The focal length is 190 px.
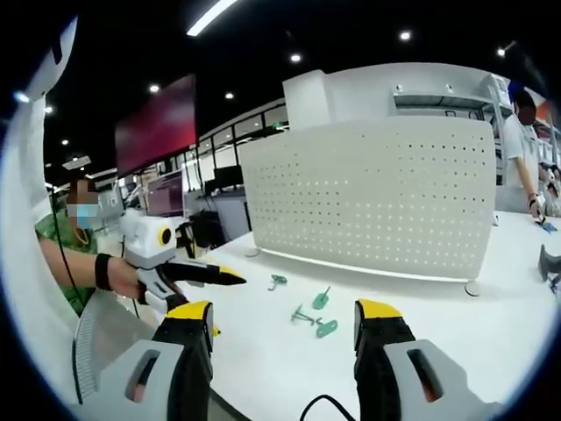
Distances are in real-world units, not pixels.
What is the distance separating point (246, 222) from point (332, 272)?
6.443 feet

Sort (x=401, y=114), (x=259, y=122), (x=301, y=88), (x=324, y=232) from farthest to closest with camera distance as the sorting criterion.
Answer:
(x=259, y=122) → (x=301, y=88) → (x=401, y=114) → (x=324, y=232)

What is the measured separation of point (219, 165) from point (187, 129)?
4.943 m

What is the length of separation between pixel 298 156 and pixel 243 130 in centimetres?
447.1

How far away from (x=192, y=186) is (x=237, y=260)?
6168 millimetres

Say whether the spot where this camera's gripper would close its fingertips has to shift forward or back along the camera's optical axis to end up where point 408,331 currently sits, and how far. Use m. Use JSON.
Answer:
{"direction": "back", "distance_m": 0.069}

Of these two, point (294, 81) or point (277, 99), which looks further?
point (277, 99)

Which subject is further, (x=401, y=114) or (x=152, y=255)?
(x=401, y=114)

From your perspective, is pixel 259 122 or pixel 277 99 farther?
pixel 259 122

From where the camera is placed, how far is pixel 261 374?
0.206 meters

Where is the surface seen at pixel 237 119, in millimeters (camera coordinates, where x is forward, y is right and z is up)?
(4292, -1213, 2559)

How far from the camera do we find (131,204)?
3395 millimetres

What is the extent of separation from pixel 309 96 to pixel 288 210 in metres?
2.625

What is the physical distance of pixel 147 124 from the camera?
2.014 ft

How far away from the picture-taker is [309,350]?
0.809ft

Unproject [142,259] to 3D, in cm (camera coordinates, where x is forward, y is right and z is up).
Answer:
(18.2, -17.9, -5.4)

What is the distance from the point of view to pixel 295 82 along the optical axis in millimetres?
2416

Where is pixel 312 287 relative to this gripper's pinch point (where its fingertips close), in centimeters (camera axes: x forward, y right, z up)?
(29.2, 5.9, -11.3)

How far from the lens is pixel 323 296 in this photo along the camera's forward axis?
0.371 meters

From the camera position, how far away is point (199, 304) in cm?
9.6

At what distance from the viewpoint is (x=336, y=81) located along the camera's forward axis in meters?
2.294

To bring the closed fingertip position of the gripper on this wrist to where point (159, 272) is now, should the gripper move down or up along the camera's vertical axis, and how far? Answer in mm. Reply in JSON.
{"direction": "down", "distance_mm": 20}

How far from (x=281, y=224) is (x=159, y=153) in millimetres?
618

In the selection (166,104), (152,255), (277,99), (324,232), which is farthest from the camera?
(277,99)

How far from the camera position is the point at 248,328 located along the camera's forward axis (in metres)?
0.311

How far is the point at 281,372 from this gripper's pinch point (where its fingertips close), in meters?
0.200

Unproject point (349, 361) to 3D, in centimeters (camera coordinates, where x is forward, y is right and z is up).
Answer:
(20.7, 10.1, -22.2)
